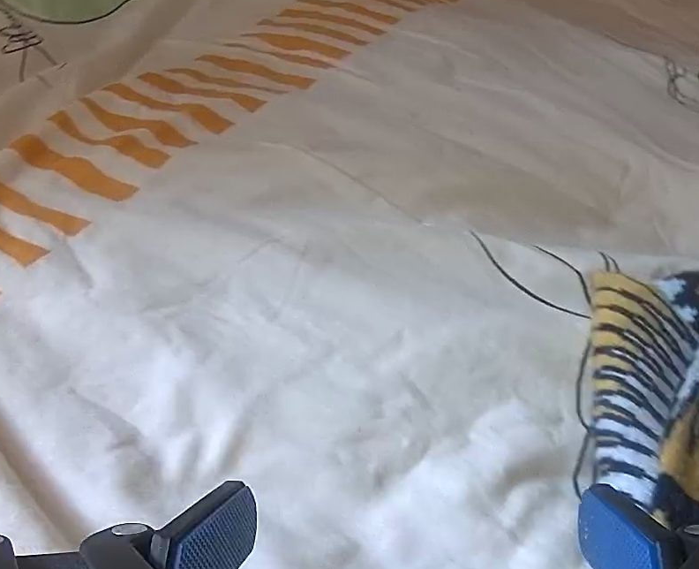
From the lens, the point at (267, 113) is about 38.2 centimetres away.
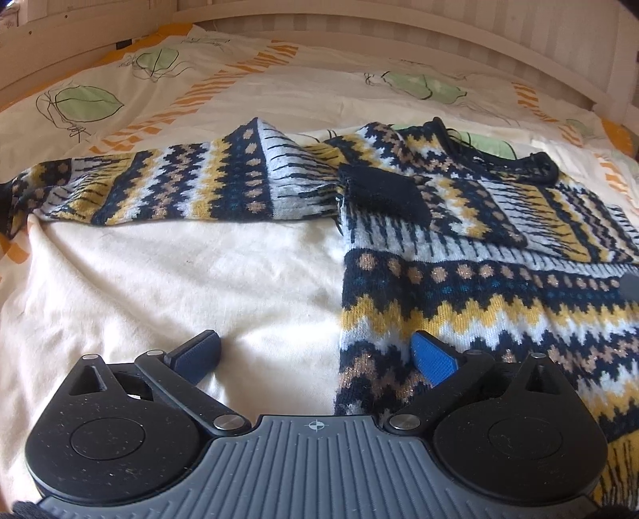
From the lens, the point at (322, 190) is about 19.6 centimetres away.
